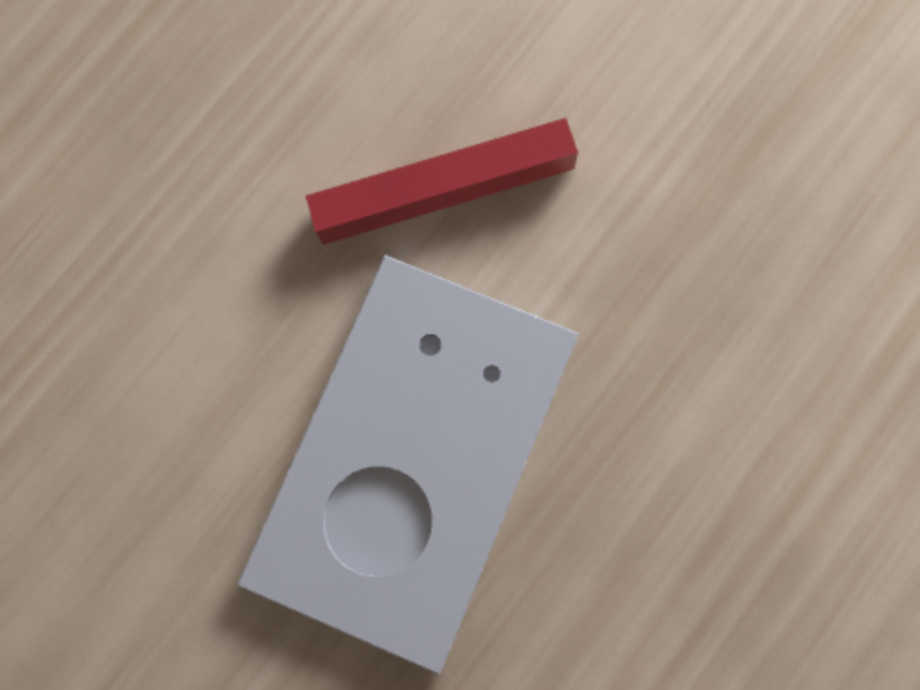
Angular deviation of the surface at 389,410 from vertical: 90 deg
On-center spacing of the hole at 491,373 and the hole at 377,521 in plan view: 5.5 cm
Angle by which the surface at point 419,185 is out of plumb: 90 deg
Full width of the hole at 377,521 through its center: 3.2 cm
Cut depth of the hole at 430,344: 0.3 cm
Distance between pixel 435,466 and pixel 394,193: 8.3 cm
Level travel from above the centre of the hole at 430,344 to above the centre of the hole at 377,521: 5.4 cm
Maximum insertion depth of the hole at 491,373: 0.3 cm
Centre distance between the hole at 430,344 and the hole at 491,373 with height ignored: 2.0 cm
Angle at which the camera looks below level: 79 deg
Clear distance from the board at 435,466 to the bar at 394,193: 1.1 cm
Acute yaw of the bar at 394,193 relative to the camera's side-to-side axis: 17 deg
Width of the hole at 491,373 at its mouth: 0.5 cm
